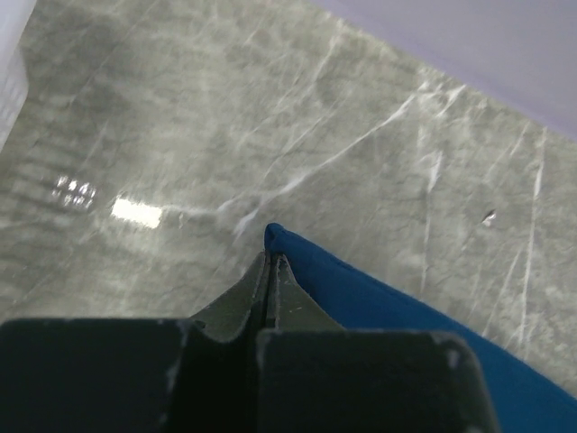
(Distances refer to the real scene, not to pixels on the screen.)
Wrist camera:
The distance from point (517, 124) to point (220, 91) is 23.4cm.
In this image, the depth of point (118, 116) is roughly 20.1cm.
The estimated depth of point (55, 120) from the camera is 19.3cm.
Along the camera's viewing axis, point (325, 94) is 23.6cm out.
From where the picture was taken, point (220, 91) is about 21.7cm away.
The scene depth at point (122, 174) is 20.1cm.
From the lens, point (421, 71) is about 25.6cm away.
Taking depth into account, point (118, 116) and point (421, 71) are 20.9cm apart.
